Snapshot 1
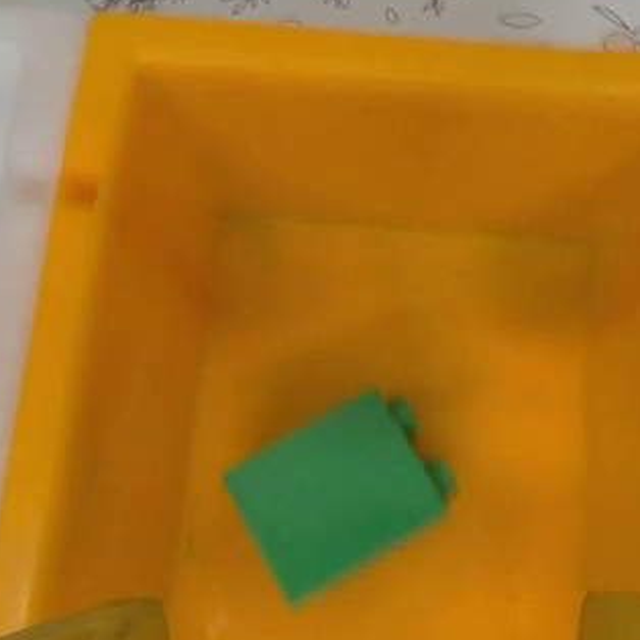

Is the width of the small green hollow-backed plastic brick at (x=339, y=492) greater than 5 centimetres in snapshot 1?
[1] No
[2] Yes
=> 1
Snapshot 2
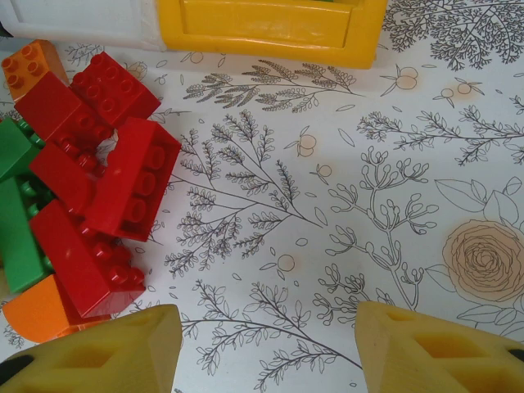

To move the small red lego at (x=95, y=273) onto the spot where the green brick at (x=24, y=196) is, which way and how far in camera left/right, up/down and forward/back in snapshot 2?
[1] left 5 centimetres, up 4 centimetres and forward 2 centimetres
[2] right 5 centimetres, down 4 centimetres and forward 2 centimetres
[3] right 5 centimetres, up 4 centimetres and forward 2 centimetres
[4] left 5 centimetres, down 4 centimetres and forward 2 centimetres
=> 1
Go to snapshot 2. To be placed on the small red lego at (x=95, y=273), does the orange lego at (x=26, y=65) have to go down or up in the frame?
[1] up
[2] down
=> 2
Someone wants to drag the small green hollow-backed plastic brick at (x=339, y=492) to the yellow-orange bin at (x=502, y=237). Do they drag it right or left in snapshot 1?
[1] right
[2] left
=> 1
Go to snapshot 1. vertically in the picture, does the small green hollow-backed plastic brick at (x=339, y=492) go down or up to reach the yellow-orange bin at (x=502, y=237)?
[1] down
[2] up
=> 2
